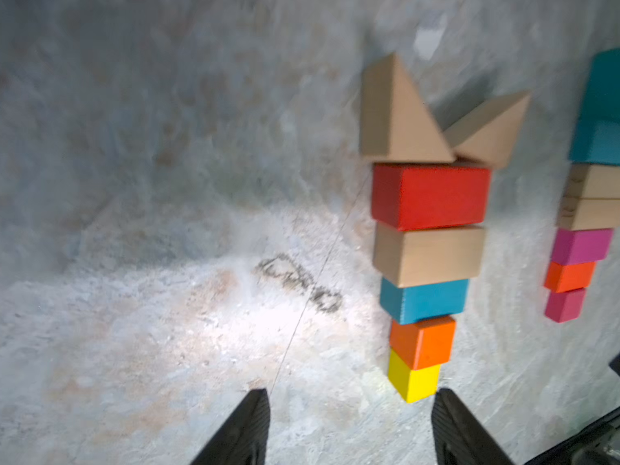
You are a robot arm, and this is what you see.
required jaw opening for the orange cube at pixel x=420, y=342	39 millimeters
straight-line distance the orange cube at pixel x=420, y=342 to the pink cube at pixel x=580, y=247	177 millimeters
